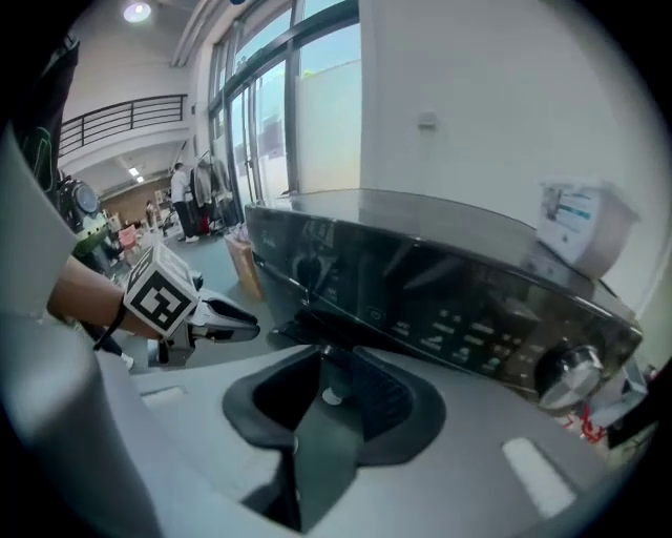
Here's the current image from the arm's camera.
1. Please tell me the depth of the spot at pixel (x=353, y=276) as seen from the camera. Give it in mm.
Looks like 145 mm.
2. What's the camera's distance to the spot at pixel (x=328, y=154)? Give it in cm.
Its depth is about 120.9 cm.
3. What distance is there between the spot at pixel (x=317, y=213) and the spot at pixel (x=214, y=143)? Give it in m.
Just about 3.884 m.
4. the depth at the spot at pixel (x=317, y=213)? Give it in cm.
About 14.2 cm from the camera.
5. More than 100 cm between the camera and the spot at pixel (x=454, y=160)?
nope
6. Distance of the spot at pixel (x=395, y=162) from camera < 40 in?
yep
